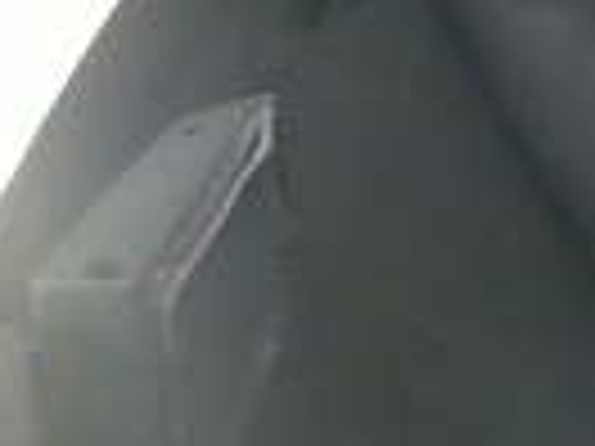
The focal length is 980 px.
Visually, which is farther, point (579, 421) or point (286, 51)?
point (286, 51)

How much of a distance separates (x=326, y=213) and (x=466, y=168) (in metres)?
0.026

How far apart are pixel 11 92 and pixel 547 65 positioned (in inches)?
4.24

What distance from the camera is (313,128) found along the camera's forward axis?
7.22 inches

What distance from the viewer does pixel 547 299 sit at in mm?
154

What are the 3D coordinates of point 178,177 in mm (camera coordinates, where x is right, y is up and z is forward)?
(-9, 4, 85)

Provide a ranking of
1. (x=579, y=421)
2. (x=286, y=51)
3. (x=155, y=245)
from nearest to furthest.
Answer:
(x=155, y=245) → (x=579, y=421) → (x=286, y=51)

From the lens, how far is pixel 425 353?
0.158m

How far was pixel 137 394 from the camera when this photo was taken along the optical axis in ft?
0.224

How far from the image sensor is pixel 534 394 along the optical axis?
5.83 inches

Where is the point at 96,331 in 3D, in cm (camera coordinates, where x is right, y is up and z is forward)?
(-1.2, -0.7, 6.8)

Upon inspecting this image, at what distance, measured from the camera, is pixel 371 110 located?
0.181m

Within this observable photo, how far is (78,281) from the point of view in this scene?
70mm

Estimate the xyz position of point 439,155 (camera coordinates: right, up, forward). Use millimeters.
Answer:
(25, 12, 174)

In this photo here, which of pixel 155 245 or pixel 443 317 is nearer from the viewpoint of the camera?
pixel 155 245

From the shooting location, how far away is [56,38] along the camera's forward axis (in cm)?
21.4

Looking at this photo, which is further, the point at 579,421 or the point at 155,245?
the point at 579,421

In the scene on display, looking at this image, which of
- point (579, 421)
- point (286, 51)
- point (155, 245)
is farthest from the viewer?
point (286, 51)

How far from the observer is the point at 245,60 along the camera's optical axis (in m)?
0.189

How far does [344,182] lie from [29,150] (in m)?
0.055

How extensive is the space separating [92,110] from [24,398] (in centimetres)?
12.4

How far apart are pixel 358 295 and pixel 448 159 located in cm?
2.9
